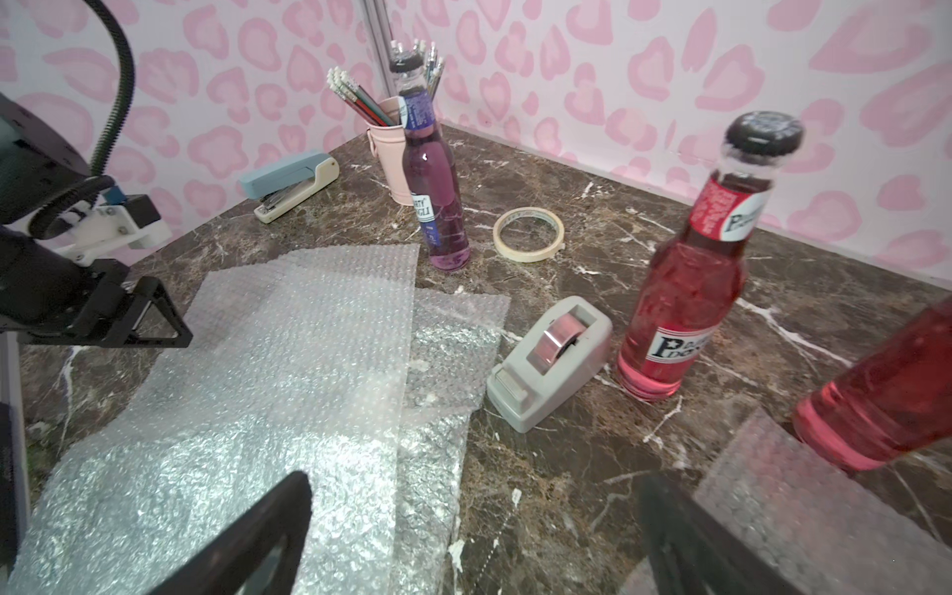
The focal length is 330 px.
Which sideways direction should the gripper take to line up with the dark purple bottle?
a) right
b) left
b)
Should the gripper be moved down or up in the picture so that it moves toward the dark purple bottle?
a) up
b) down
a)
